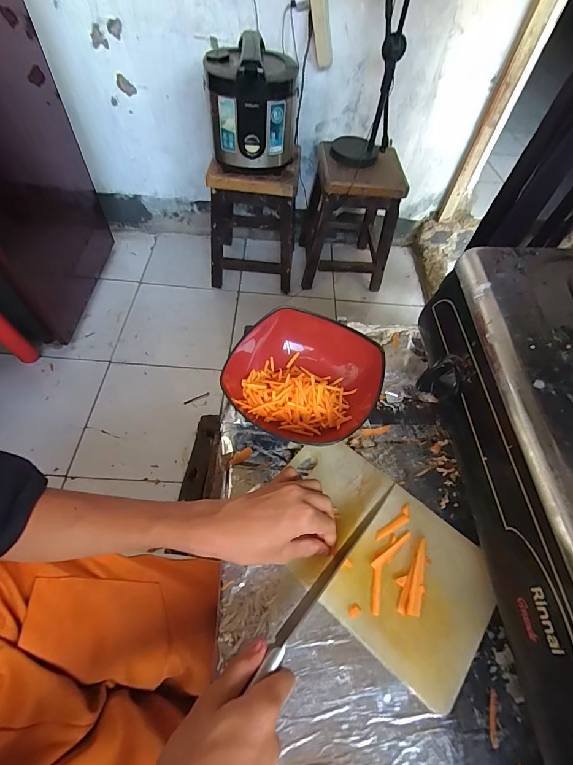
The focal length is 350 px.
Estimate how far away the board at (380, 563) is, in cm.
36.2
